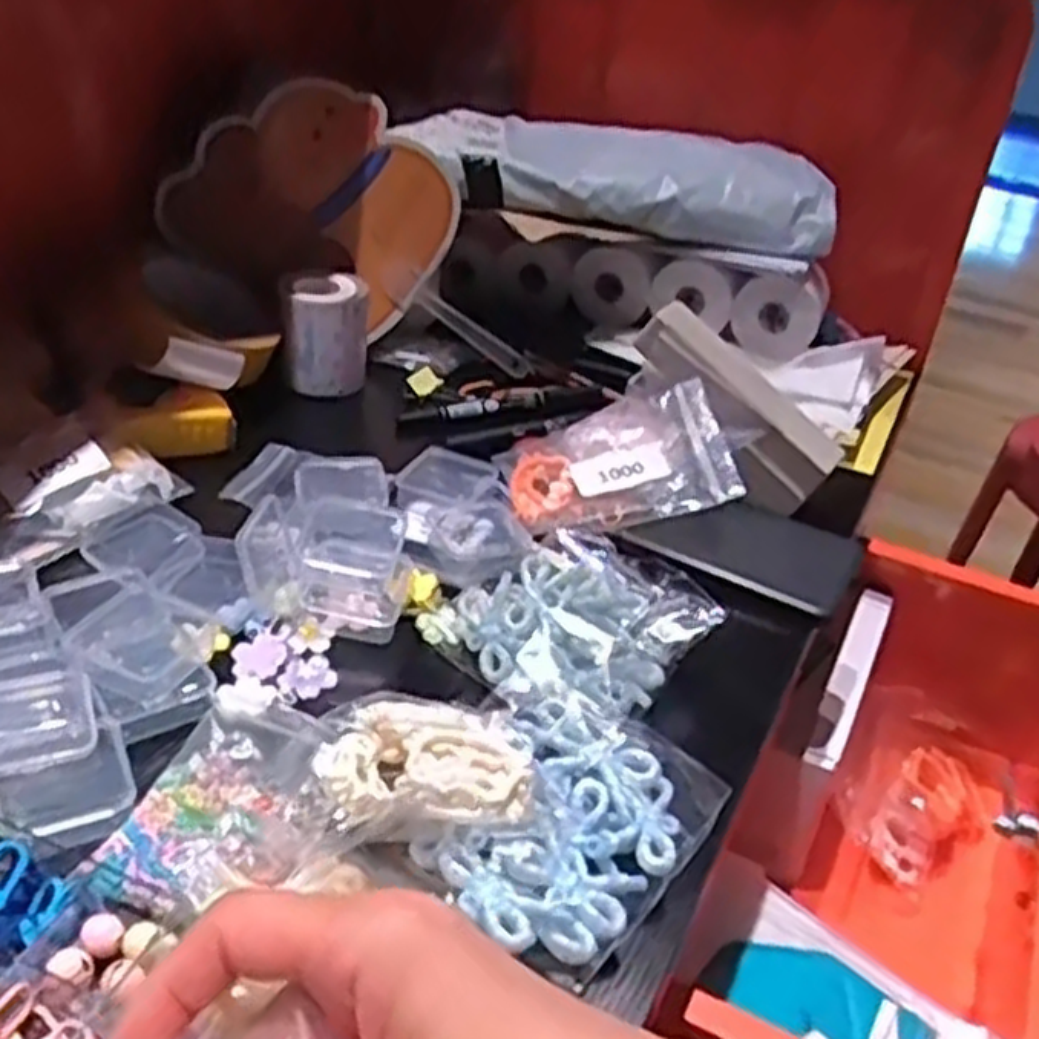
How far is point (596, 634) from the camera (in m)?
0.471
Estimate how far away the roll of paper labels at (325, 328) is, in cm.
67.5
